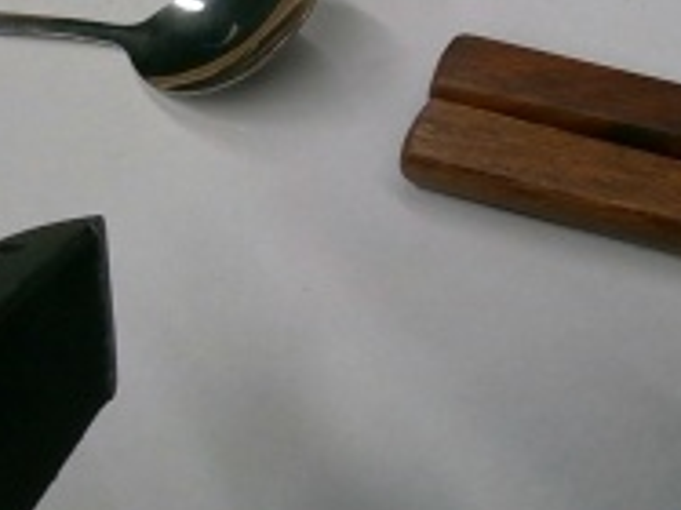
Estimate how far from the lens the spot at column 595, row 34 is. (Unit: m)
0.156 meters.
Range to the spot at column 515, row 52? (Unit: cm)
14.3 centimeters.
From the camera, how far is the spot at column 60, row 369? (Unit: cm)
7.8 centimeters.
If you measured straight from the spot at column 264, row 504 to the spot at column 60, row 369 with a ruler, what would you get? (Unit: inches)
2.1 inches.
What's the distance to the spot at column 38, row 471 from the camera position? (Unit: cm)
7.6 centimeters.
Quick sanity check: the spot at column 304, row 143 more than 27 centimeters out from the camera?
No.
